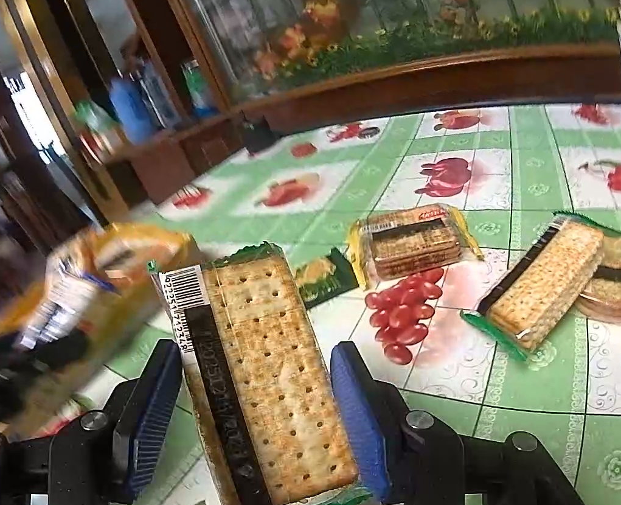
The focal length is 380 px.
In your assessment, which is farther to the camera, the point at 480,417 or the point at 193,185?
the point at 193,185

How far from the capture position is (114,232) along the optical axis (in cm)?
46.5

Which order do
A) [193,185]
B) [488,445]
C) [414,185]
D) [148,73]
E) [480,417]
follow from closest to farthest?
[488,445] < [480,417] < [414,185] < [193,185] < [148,73]

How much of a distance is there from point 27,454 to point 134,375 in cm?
24.3

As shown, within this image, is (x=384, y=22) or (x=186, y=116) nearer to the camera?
(x=384, y=22)

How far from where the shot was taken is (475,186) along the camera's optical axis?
353 mm

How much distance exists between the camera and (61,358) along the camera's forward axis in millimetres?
167

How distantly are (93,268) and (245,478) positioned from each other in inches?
11.36

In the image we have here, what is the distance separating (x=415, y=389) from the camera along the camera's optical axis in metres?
0.196

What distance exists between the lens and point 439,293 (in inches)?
9.91

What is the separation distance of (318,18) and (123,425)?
1.393 metres

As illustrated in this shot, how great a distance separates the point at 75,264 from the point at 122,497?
309 millimetres

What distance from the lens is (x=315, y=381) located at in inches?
4.40

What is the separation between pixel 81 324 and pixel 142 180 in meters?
1.786

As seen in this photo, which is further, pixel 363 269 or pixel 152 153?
pixel 152 153

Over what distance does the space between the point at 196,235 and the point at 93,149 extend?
6.165 feet

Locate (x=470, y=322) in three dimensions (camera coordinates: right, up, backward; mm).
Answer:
(103, -44, -221)

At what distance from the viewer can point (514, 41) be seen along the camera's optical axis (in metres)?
0.932

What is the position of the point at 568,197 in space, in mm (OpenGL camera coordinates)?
(244, 49, -285)

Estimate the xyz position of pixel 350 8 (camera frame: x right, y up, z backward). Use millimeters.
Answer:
(171, 844, -1103)

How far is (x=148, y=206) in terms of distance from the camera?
2078 millimetres

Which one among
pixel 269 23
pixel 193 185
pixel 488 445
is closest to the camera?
pixel 488 445

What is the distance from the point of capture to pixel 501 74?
991mm
